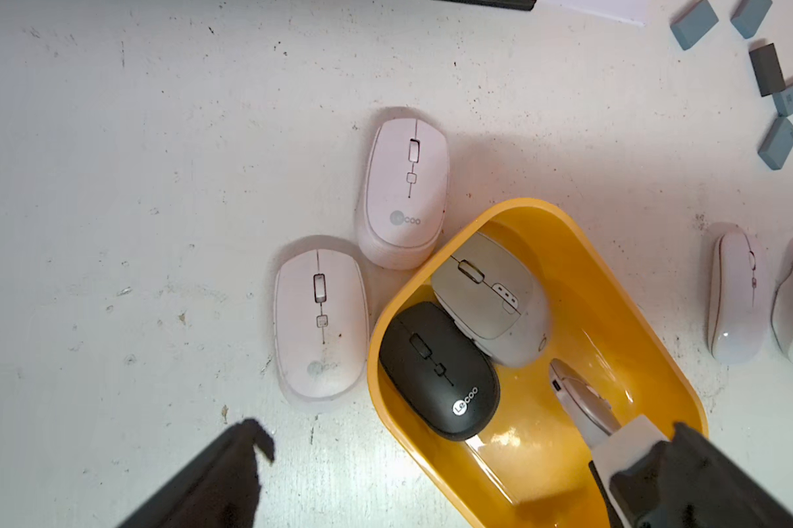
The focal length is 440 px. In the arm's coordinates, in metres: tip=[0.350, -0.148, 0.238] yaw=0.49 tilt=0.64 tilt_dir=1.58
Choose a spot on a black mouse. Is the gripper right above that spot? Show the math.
Black mouse: at (441, 372)
Where the gripper would land: (357, 314)
Gap right in the image ≈ 0.055 m
Gap up in the image ≈ -0.039 m
Image right, in the arm's axes = (cos(yaw), sin(yaw)) = (cos(0.49), sin(0.49)) = (0.882, 0.471)
Image up, in the arm's axes = (-sin(yaw), cos(yaw)) = (-0.471, 0.882)
Move = gap right × image right + gap up × image up = 0.055 × (0.882, 0.471) + (-0.039) × (-0.471, 0.882) = (0.067, -0.008) m
Goal = tip + move = (0.350, -0.148) + (0.067, -0.008) = (0.417, -0.156) m
Length of the move = √(0.067² + (-0.008)²) = 0.067 m
Lined up (within 0.02 m)? 0.067 ≥ 0.02, so no
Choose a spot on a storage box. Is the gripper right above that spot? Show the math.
Storage box: at (516, 479)
Where the gripper would land: (357, 314)
Gap right in the image ≈ 0.124 m
Gap up in the image ≈ -0.127 m
Image right, in the arm's axes = (cos(yaw), sin(yaw)) = (cos(0.49), sin(0.49)) = (0.882, 0.471)
Image up, in the arm's axes = (-sin(yaw), cos(yaw)) = (-0.471, 0.882)
Move = gap right × image right + gap up × image up = 0.124 × (0.882, 0.471) + (-0.127) × (-0.471, 0.882) = (0.169, -0.054) m
Goal = tip + move = (0.350, -0.148) + (0.169, -0.054) = (0.519, -0.202) m
Length of the move = √(0.169² + (-0.054)²) = 0.177 m
Lined up (within 0.02 m)? 0.177 ≥ 0.02, so no
